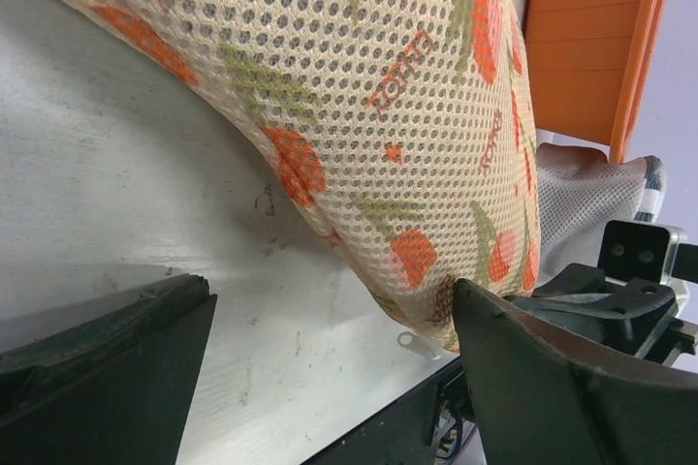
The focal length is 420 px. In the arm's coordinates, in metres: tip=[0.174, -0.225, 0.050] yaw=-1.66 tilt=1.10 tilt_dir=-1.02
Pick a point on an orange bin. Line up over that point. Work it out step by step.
Orange bin: pixel (589, 36)
Going straight down, the gripper lands at: (329, 285)
Offset right in the picture ~ 0.348 m
Offset up in the picture ~ 0.115 m
Picture right, in the arm's axes = (cos(yaw), sin(yaw)) = (cos(-1.66), sin(-1.66)) = (-0.089, -0.996)
Picture up, in the arm's axes = (-sin(yaw), cos(yaw)) = (0.996, -0.089)
Move = offset right * picture right + offset up * picture up = 0.348 * (-0.089, -0.996) + 0.115 * (0.996, -0.089) = (0.084, -0.357) m
Goal = tip + move = (0.174, -0.225) + (0.084, -0.357) = (0.258, -0.582) m
Length of the move = sqrt(0.084**2 + (-0.357)**2) = 0.367 m
Lined up before moving (within 0.02 m)? 0.367 >= 0.02, so no
